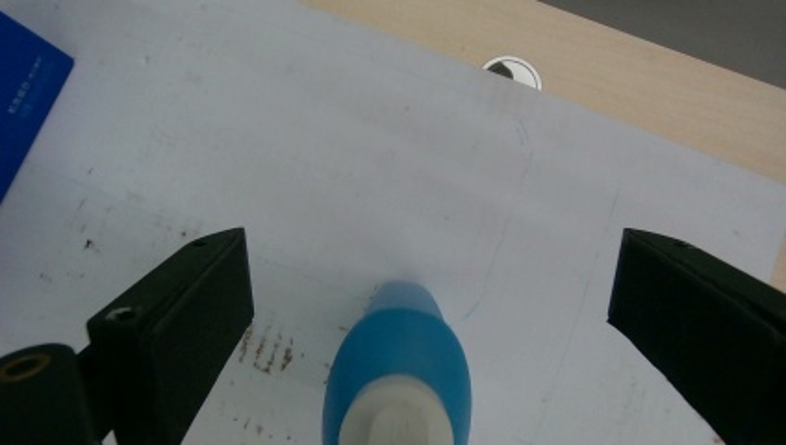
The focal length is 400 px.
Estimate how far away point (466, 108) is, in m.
0.32
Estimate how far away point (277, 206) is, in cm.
31.4
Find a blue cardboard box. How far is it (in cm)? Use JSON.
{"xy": [36, 65], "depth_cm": 30.3}
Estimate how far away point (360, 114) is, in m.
0.32
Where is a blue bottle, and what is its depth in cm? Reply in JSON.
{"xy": [399, 394], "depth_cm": 11.0}
